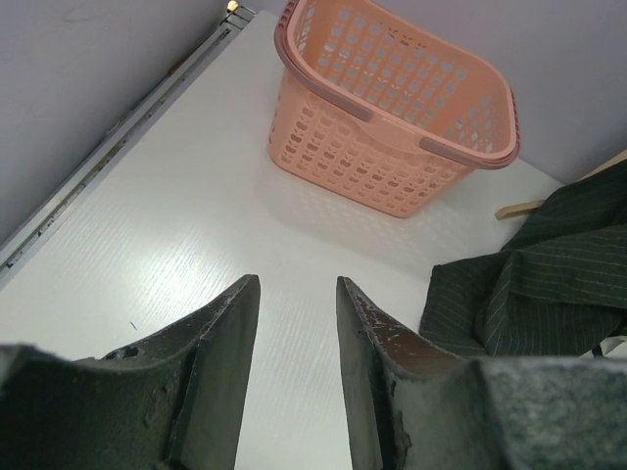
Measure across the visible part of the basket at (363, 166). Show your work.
Physical size ≈ 25.8 cm
Edges: (285, 67), (510, 163)
Apparent size = √((510 − 285)² + (163 − 67)²) = 245 px
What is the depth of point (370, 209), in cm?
54.6
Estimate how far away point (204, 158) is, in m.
0.49
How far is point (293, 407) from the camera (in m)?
0.39
